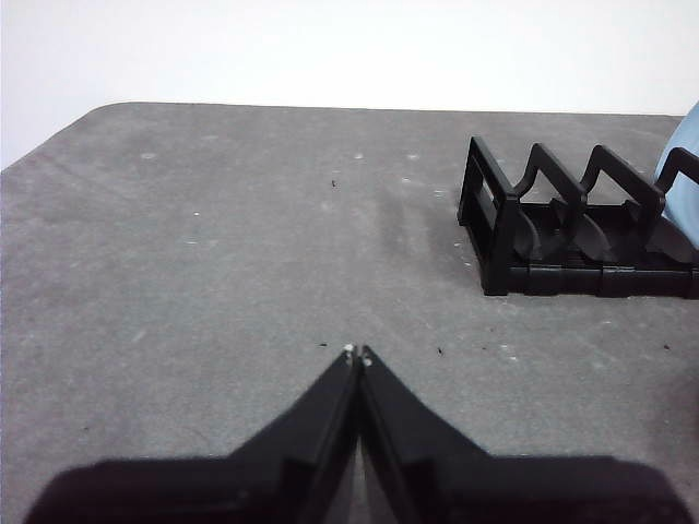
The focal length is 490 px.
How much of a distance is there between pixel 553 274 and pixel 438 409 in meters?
0.14

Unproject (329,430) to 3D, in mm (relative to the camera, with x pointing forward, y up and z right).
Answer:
(86, -29, -5)

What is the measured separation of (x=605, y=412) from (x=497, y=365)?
61mm

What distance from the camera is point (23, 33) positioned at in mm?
676

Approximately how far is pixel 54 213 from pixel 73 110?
1.227 ft

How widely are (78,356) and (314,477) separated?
10.56 inches

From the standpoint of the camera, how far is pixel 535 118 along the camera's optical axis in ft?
2.35

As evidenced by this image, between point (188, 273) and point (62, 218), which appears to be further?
point (62, 218)

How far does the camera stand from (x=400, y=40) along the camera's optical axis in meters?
0.70

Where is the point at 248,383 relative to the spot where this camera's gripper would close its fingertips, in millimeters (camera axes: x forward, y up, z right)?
(144, -41, -61)

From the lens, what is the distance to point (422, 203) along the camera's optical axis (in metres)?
0.47

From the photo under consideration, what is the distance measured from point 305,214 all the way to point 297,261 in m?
0.08

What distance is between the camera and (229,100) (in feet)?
2.40

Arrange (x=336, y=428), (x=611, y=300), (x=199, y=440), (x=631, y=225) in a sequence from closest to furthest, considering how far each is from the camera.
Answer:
1. (x=336, y=428)
2. (x=199, y=440)
3. (x=611, y=300)
4. (x=631, y=225)

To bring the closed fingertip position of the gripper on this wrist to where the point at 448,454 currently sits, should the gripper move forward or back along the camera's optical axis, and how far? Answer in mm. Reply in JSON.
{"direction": "back", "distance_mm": 54}

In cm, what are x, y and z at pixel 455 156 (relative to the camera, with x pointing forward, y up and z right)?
(58.1, 12.4, 11.5)

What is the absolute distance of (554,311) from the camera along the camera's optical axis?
34.2 centimetres

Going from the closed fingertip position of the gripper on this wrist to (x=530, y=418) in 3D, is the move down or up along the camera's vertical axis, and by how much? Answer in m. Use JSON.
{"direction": "down", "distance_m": 0.056}

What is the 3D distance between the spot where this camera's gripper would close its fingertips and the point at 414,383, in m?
0.16

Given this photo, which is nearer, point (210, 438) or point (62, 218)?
point (210, 438)

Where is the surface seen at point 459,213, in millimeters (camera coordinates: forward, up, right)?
(452, 45, 93)

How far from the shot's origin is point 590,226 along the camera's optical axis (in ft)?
1.29

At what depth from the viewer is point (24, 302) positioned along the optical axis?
0.33 m

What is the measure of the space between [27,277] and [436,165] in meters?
0.40

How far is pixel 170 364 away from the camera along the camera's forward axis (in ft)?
0.94

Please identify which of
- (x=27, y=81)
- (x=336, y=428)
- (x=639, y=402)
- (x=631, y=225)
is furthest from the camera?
(x=27, y=81)

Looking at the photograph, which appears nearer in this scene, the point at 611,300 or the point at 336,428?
the point at 336,428
